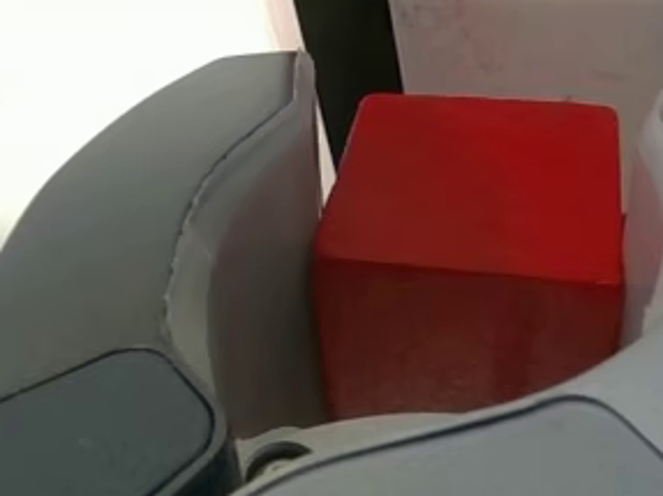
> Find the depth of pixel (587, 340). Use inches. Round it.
It's roughly 5 in from the lens.
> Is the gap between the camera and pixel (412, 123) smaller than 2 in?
No
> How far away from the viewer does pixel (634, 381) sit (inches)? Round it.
3 in.
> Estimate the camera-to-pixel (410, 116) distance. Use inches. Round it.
Pixel (410, 116) sits about 5 in away.
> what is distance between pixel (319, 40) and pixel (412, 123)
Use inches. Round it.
The distance is about 2 in.
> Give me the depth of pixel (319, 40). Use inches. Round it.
Its depth is about 7 in.
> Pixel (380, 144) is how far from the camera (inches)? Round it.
I'd say 5 in.
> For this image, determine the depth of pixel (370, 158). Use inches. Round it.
5 in or so.
